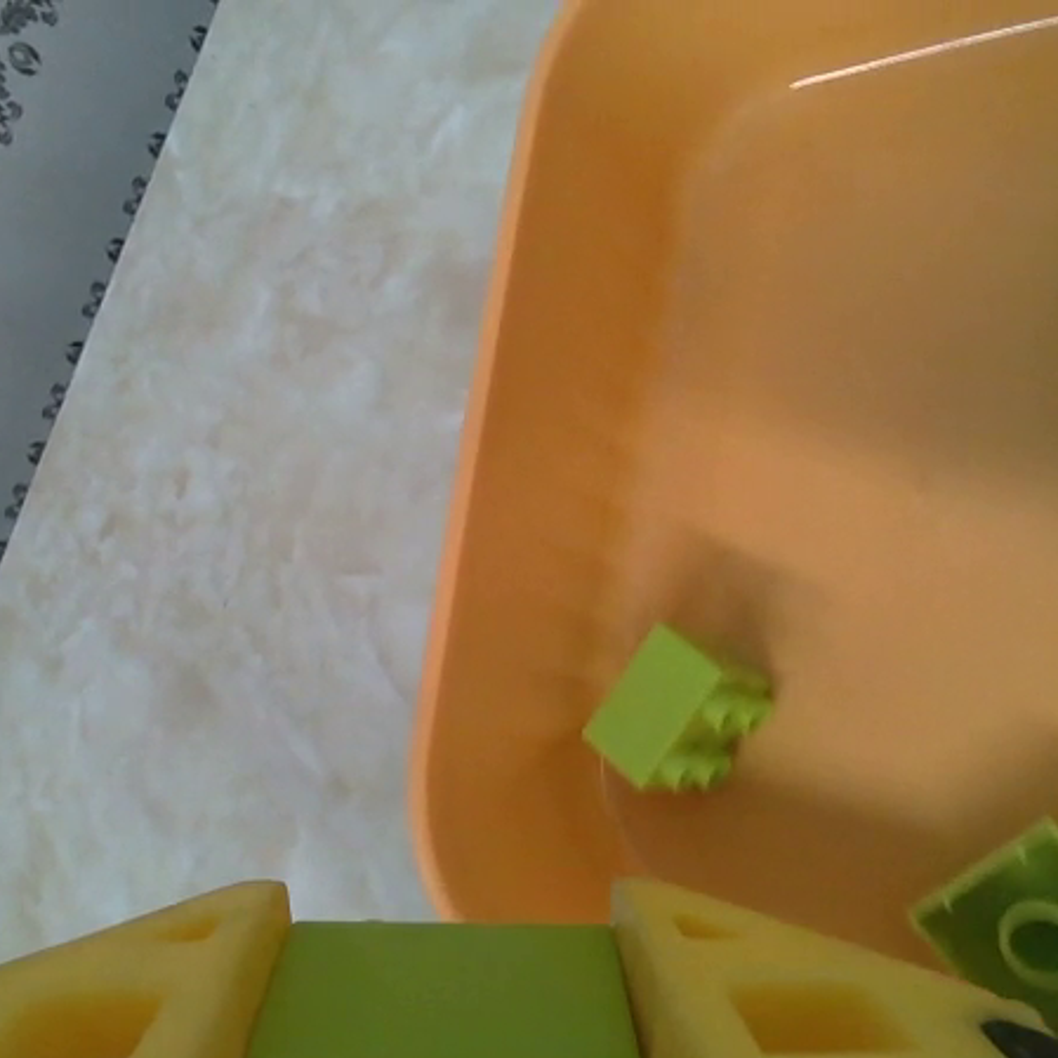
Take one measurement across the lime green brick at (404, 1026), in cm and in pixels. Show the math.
Physical size ~ 3.1 cm
Edges: (258, 1026), (632, 1026)
Size in the image = 632 - 258 = 374 px
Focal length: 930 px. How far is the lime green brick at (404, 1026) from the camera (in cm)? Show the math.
Distance = focal length * physical size / size in the image = 930 * 3.1 / 374 = 7.7 cm
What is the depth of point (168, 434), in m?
0.381
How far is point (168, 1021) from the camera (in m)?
0.064
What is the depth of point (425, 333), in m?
0.306
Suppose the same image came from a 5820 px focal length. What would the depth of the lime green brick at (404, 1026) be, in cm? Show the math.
Distance = focal length * physical size / size in the image = 5820 * 3.1 / 374 = 48.2 cm
